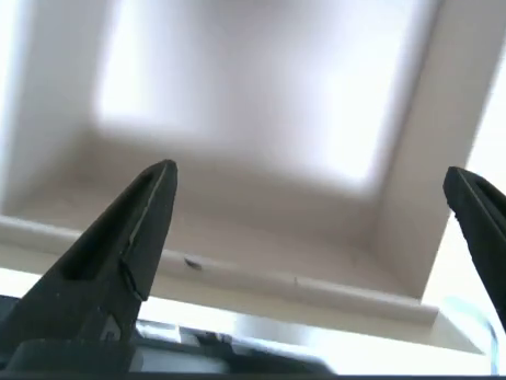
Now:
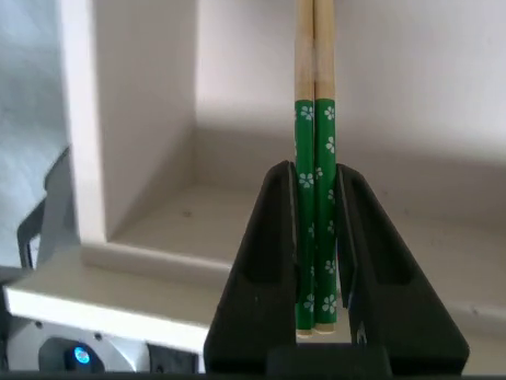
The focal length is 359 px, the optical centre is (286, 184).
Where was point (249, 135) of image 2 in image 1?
[140, 145]
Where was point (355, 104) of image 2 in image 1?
[231, 129]
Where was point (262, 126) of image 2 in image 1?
[152, 138]
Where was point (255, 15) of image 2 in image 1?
[155, 49]
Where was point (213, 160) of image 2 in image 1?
[103, 163]
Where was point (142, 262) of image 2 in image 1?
[35, 232]
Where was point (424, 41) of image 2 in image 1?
[284, 89]
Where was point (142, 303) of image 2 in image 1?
[35, 261]
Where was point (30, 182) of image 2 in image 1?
out of view
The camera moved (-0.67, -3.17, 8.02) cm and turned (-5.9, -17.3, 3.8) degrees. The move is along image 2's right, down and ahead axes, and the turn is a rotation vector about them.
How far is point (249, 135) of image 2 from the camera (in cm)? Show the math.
Same point in image 1: (140, 145)
Lens distortion: small
With the camera's turn undone = (140, 145) rotated by (5.9, 17.3, -3.8) degrees = (251, 117)
Parallax in y = 117 - 135 = -18 px
Pixels from centre = 117 - 184 = -67 px
Depth = (focal length * move down - pixels from centre * move ahead) / parallax = (359 * (-3.17) - (-67) * 8.02) / (-18) = (-1138.03 - (-537.34)) / (-18) = -600.69 / (-18) = 33.4 cm
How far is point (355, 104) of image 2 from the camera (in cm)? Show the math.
Same point in image 1: (231, 129)
Lens distortion: small
With the camera's turn undone = (231, 129) rotated by (5.9, 17.3, -3.8) degrees = (335, 91)
Parallax in x = 335 - 355 = -20 px
Pixels from centre = 335 - 286 = 49 px
Depth = (focal length * move right - pixels from centre * move ahead) / parallax = (359 * (-0.67) - 49 * 8.02) / (-20) = (-240.53 - 392.98) / (-20) = -633.51 / (-20) = 31.7 cm
